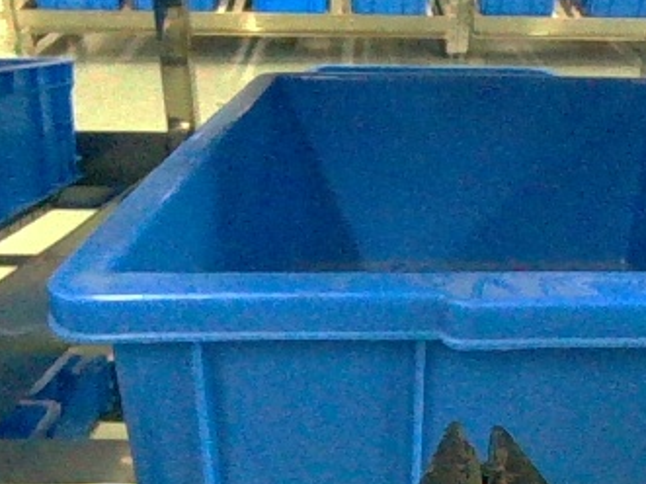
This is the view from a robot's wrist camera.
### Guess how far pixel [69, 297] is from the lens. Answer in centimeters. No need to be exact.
I'd estimate 23 centimeters.

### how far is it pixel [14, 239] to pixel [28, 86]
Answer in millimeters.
Best guess: 205 millimeters.

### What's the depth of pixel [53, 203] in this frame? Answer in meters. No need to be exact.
Around 1.07 meters.

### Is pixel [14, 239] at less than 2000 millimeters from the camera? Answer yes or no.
yes

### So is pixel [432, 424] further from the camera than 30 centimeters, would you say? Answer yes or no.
no

